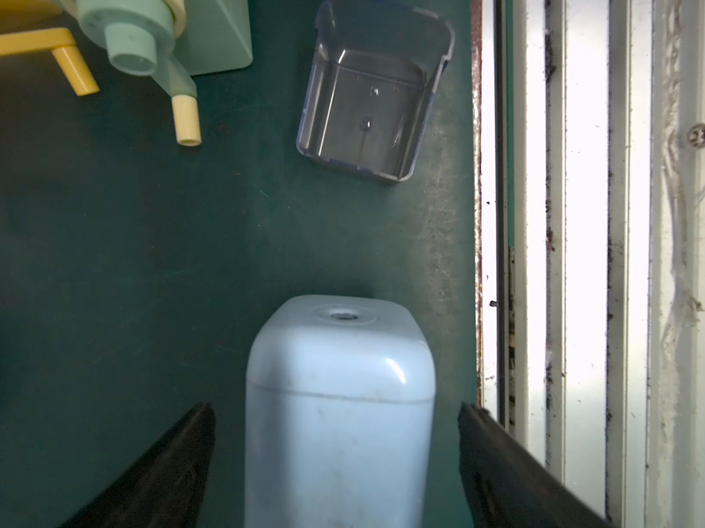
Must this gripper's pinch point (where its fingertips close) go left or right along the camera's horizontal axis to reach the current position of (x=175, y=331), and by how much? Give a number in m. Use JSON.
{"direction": "left", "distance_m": 0.091}

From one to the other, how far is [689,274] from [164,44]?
0.803ft

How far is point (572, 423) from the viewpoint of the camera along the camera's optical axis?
0.157 meters

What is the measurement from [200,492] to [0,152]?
0.650 feet

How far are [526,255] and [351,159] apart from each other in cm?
9.9

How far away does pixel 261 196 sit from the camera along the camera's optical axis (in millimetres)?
150

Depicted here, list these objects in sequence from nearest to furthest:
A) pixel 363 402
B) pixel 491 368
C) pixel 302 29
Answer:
pixel 363 402
pixel 302 29
pixel 491 368

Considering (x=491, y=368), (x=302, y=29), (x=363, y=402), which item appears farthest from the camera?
(x=491, y=368)

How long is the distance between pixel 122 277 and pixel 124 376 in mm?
51

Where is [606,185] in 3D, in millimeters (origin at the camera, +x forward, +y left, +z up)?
(149, -124, 36)

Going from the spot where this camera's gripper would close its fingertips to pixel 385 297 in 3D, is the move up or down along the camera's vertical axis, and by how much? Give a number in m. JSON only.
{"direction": "up", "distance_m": 0.032}

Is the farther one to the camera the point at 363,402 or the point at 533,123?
the point at 533,123

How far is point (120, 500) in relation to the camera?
5.2 cm

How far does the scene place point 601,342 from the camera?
0.504 ft

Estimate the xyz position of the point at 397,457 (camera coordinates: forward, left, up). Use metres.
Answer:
(0.078, -0.011, -0.047)

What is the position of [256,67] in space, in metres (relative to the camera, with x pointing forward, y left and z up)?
(0.145, 0.049, 0.093)

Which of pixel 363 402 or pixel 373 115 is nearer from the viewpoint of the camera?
pixel 363 402

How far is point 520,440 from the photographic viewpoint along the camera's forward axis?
6.34 inches

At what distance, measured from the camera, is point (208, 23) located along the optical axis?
11.3 cm

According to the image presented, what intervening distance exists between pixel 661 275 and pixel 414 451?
0.514 feet

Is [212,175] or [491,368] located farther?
[491,368]

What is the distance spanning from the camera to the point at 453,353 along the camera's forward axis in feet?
0.508

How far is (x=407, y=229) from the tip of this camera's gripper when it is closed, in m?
0.090

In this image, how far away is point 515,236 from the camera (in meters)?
0.157

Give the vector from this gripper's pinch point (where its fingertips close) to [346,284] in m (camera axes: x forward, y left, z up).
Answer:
(0.056, -0.001, 0.038)

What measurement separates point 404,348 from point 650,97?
0.171 metres

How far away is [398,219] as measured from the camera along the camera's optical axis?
0.492ft
